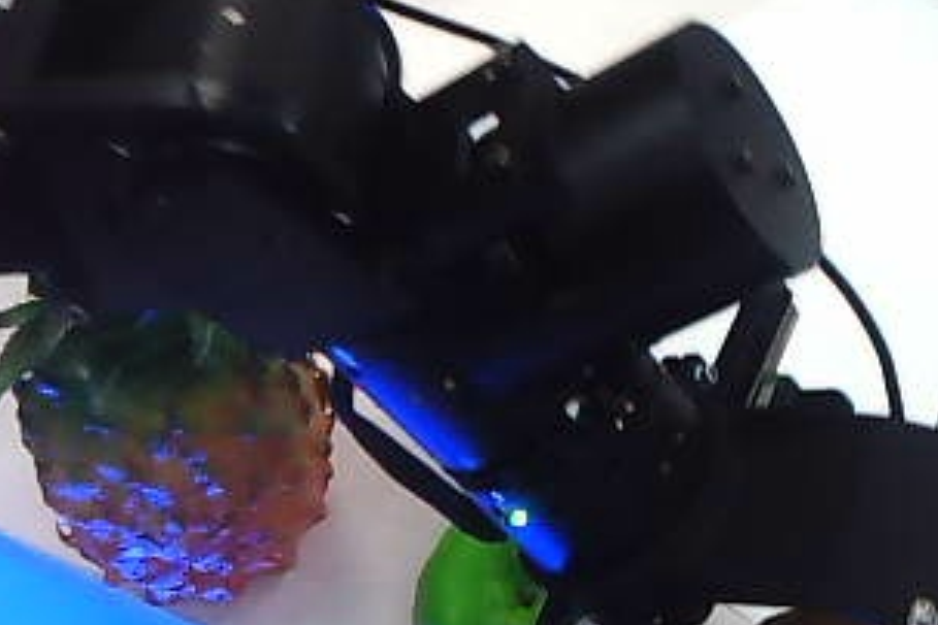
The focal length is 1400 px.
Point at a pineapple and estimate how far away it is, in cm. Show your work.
Pixel: (174, 437)
Edge pixels: (26, 443), (328, 473)
Apparent size = √((328 − 26)² + (473 − 443)²) = 303 px
Physical size ≈ 10.4 cm
Distance = focal length × physical size ÷ apparent size = 1400 × 10.4 ÷ 303 = 48.1 cm
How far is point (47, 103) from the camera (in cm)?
26.7
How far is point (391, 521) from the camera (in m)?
0.558
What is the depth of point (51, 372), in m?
0.447
